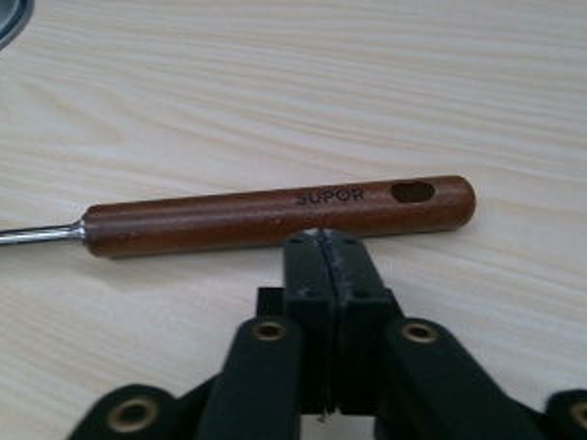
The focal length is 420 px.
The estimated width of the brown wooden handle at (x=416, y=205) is 0.6 inches.
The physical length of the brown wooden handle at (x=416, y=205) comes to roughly 4.8 inches.
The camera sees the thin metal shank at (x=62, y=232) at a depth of 5.3 inches.
